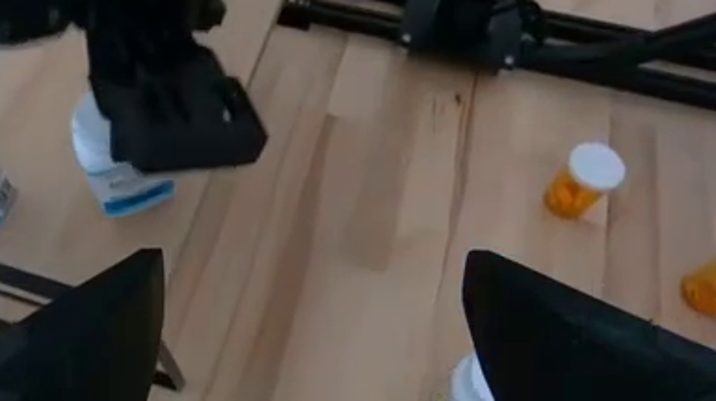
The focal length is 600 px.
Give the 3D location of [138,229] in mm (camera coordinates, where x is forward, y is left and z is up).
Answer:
(370, 140, -19)

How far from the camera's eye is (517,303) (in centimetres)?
9.3

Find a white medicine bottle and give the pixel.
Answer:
(118, 177)

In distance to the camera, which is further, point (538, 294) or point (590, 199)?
point (590, 199)

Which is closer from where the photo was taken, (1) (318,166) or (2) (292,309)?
(2) (292,309)

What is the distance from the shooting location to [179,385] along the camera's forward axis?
462 millimetres

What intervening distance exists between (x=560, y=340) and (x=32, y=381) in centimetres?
6.4

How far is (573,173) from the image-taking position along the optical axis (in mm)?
540

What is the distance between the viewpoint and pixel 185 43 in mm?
240

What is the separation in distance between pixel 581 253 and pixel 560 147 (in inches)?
4.46

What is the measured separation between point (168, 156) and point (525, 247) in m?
0.422

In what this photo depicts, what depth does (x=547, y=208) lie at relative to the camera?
593 millimetres

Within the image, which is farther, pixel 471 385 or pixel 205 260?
pixel 205 260

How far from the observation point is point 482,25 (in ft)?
2.086

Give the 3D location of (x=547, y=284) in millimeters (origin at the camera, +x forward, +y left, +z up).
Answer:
(96, -28, -13)

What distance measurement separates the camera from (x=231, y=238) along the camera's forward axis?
1.760 feet

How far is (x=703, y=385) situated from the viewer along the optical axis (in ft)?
0.223

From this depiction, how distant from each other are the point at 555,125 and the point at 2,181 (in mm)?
514
